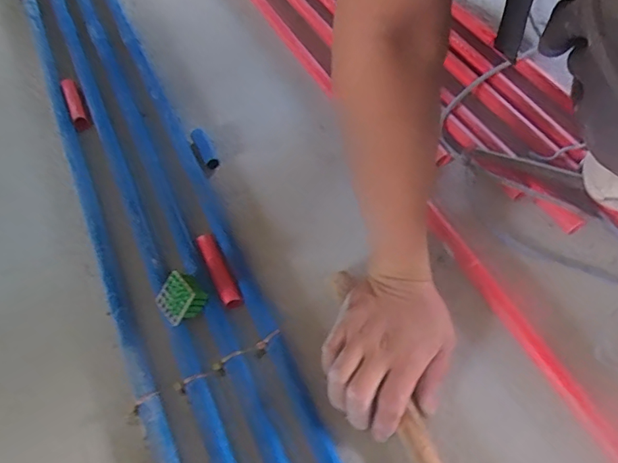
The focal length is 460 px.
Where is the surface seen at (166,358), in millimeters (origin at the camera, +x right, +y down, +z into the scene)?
(-144, 129, 468)

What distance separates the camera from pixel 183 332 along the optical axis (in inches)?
18.38

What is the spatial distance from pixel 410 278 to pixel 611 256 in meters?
0.236

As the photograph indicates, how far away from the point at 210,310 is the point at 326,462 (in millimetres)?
186

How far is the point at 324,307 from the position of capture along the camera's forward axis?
490 millimetres

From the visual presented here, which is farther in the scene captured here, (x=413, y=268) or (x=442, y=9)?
(x=413, y=268)

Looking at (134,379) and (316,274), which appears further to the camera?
(316,274)

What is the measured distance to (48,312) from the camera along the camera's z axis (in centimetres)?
52.1

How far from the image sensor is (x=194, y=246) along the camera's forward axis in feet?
1.766

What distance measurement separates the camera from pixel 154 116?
69.3cm

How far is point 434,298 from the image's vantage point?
1.453ft

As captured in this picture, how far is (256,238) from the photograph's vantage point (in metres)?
0.562

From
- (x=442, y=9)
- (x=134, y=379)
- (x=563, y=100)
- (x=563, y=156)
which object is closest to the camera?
(x=442, y=9)

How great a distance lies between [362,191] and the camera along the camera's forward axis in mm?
387

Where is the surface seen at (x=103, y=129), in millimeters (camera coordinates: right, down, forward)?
(-310, -154, 699)

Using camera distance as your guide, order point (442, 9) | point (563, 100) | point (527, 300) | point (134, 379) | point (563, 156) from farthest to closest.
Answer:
point (563, 100), point (563, 156), point (527, 300), point (134, 379), point (442, 9)

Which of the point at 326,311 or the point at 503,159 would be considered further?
the point at 503,159

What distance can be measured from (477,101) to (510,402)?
0.394 m

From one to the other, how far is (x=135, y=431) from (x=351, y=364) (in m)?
0.217

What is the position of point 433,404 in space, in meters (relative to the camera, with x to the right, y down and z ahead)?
(0.114, 0.160, 0.426)

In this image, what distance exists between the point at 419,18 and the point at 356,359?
278mm

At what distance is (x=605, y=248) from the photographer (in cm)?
50.3

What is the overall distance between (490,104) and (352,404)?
449 mm
